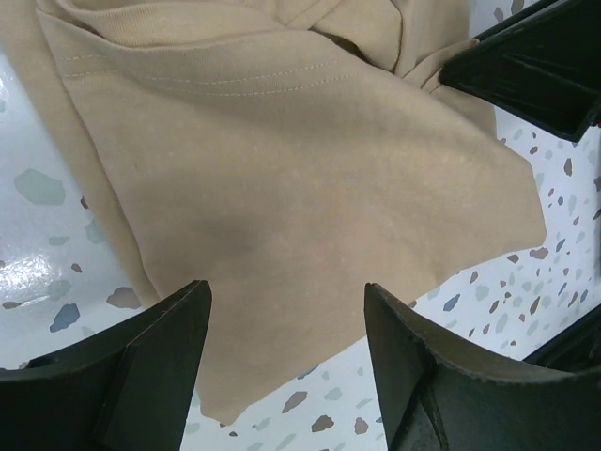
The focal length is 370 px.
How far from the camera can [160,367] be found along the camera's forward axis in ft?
0.31

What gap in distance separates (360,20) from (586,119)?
117 mm

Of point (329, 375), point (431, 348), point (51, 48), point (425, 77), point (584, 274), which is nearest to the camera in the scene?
point (431, 348)

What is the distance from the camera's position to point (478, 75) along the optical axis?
200mm

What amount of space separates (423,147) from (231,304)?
136mm

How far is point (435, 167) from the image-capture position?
21.4 cm

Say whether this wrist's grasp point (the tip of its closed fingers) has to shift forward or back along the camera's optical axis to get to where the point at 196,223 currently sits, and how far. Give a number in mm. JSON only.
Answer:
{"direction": "forward", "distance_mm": 26}

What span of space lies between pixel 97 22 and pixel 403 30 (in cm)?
14.1

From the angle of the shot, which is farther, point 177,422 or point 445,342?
point 177,422

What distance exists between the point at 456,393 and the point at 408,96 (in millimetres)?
155

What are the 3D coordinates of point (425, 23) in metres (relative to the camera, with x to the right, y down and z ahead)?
(0.065, -0.112, 0.197)

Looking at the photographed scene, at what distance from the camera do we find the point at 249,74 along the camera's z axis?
0.427 ft

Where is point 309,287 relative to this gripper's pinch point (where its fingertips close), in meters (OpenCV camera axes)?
(0.010, 0.010, 0.065)

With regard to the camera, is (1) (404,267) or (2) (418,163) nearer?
(2) (418,163)

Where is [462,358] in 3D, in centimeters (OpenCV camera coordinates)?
(3.1, 2.6, 7.3)

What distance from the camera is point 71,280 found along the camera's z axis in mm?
168

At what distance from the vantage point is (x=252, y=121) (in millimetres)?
147

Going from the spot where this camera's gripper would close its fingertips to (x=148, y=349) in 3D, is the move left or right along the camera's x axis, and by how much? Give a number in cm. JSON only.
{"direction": "left", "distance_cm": 3.0}

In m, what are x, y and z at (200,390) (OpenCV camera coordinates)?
(-0.057, 0.087, 0.196)

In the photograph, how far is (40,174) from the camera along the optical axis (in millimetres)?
152

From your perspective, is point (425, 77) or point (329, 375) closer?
point (425, 77)

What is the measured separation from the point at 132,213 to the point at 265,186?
0.206ft

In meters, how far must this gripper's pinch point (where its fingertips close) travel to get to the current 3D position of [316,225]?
0.07

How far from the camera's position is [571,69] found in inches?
6.73

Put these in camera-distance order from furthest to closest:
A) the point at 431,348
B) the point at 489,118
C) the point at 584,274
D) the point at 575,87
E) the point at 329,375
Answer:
the point at 584,274 → the point at 329,375 → the point at 489,118 → the point at 575,87 → the point at 431,348

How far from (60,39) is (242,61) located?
70 millimetres

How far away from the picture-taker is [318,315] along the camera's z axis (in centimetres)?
21.8
